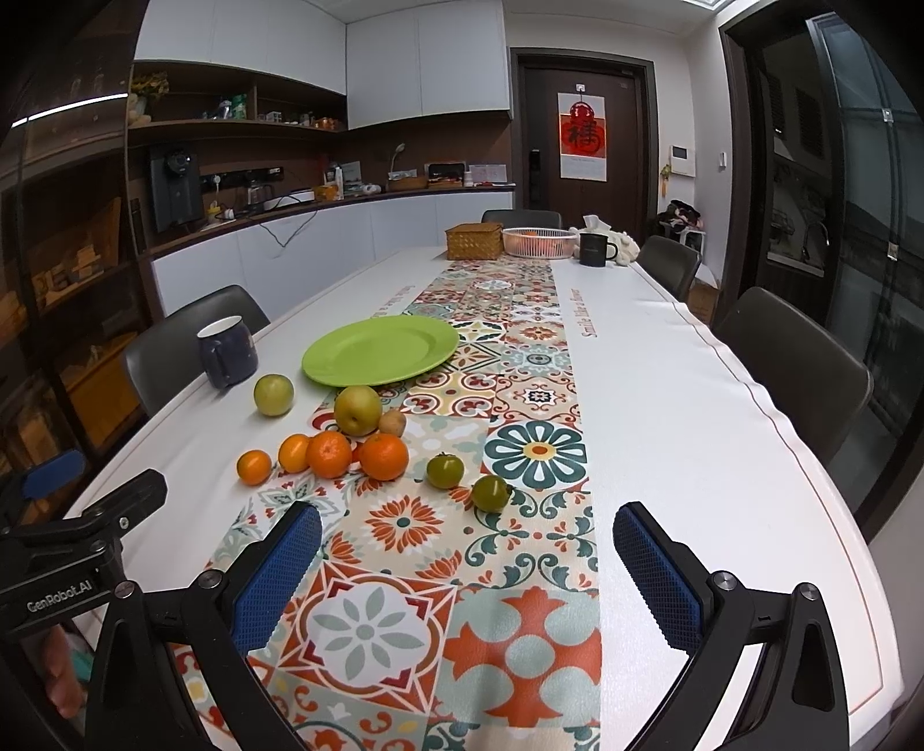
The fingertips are 11.2cm off the table.
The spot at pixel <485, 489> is 2.1cm above the table.
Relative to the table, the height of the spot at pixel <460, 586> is 0.0cm.
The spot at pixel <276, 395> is 3.1cm above the table.
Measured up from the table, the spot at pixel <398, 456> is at 2.5cm.
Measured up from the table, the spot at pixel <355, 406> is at 3.8cm.
